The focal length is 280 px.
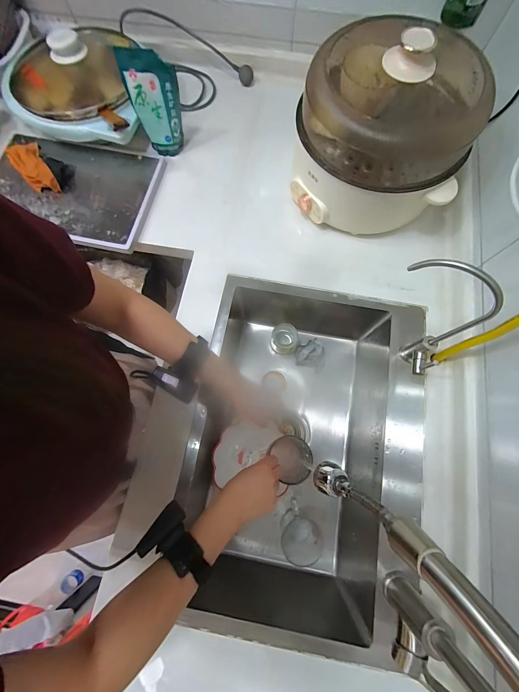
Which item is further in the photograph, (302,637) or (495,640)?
(302,637)

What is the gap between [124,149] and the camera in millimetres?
718

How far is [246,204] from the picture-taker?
0.677 metres

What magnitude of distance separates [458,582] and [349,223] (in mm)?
624

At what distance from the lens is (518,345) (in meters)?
0.440

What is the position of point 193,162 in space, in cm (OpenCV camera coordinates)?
(-17.3, -48.0, 72.1)

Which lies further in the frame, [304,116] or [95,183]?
[95,183]

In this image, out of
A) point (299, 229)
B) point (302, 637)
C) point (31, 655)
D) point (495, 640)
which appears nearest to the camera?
point (495, 640)

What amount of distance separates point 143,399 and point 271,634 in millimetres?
451

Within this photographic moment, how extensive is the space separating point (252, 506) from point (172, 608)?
141 millimetres

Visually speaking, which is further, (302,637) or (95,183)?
(95,183)

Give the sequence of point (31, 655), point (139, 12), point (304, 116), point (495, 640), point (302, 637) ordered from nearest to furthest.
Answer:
point (495, 640) → point (31, 655) → point (302, 637) → point (304, 116) → point (139, 12)

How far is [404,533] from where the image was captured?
0.763 ft

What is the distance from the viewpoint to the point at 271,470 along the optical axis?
0.438 metres

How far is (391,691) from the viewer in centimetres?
45.0

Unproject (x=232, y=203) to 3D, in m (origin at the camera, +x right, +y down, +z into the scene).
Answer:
(-0.065, -0.348, 0.672)

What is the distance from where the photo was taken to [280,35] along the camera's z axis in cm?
72.8

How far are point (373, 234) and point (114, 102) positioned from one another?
0.698 m

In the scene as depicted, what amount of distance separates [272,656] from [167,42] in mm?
1477

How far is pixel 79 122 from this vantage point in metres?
0.651

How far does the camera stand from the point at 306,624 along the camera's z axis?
0.479 meters

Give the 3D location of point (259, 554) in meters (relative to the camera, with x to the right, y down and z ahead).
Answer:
(0.000, 0.490, 0.650)

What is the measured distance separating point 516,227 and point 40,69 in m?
1.090
